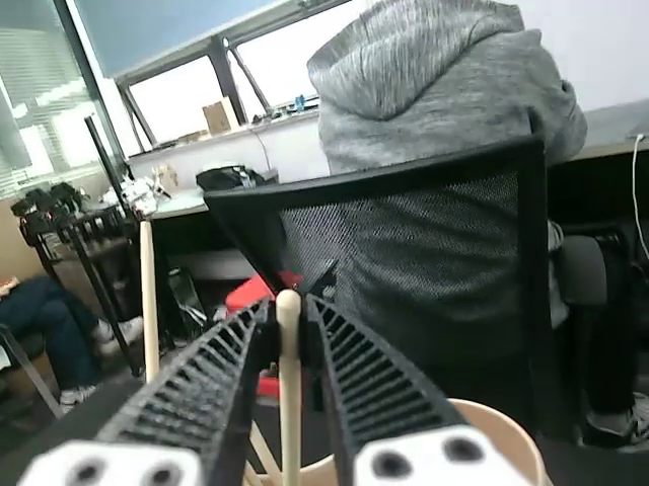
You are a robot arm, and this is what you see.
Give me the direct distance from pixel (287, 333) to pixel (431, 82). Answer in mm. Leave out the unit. 659
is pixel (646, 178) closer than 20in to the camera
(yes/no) No.
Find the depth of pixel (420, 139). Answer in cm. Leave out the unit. 72.6
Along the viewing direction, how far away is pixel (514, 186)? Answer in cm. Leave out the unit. 60.5
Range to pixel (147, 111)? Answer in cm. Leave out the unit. 265.5
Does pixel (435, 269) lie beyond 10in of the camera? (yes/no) Yes.
